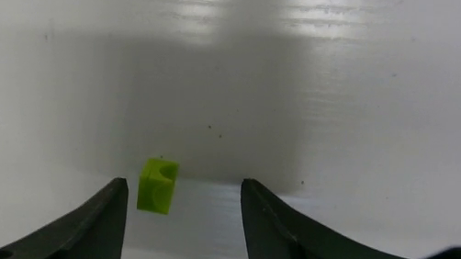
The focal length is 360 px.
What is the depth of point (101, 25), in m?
0.133
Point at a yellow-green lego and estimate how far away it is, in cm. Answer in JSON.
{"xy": [160, 173], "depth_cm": 14.7}
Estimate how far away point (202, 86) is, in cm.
13.7
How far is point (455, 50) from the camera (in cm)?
12.1
